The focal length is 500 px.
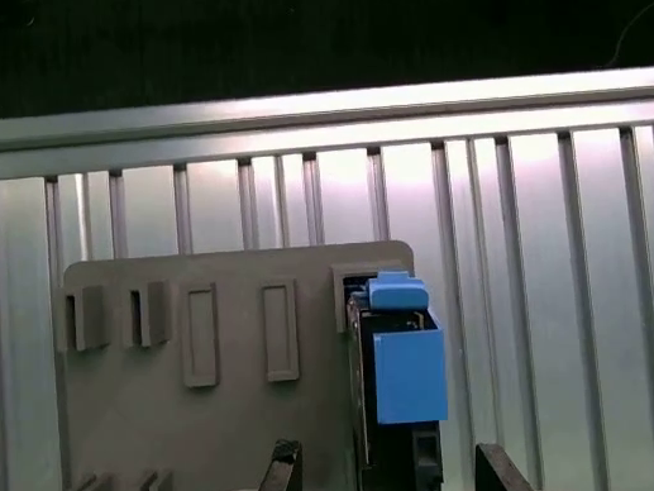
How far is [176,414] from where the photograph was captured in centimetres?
29.7

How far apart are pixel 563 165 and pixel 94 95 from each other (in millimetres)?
1127

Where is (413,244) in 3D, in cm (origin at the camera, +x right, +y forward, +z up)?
(5.3, 30.3, 0.0)

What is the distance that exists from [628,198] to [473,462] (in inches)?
7.46

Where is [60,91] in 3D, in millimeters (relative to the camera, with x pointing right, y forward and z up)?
(-606, 1166, 350)

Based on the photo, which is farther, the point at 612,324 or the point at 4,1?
the point at 4,1

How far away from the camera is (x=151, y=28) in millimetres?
1159

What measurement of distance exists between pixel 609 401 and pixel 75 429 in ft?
1.047

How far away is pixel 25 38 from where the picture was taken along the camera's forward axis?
1.176 m

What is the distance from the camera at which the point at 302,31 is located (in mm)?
1141

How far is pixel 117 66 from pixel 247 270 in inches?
41.38

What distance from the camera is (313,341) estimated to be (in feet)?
0.966

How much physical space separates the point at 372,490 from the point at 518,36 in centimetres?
119.3

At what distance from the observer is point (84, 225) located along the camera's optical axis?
31.1 cm

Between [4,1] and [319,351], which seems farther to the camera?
[4,1]

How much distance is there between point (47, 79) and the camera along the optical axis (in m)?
1.169

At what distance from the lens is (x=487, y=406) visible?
11.68 inches

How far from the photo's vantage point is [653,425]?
29.2 centimetres

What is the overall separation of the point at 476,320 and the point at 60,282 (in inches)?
9.94

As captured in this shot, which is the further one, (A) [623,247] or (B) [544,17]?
(B) [544,17]

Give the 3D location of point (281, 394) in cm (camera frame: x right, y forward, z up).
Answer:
(-2.6, 29.4, -8.7)
